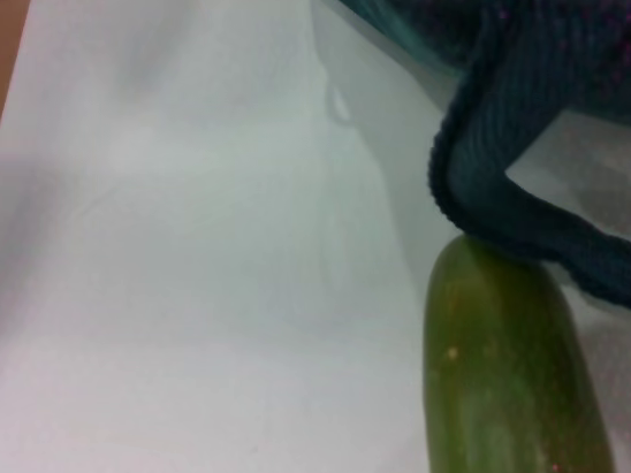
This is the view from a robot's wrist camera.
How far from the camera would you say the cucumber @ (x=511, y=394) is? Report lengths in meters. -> 0.17 meters
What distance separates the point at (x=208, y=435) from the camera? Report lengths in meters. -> 0.22 meters
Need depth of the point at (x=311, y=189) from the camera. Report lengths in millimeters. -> 235 millimeters
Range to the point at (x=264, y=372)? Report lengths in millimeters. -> 223 millimeters
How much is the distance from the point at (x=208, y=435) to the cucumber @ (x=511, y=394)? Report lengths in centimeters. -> 10 centimeters
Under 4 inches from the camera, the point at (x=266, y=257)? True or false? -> False
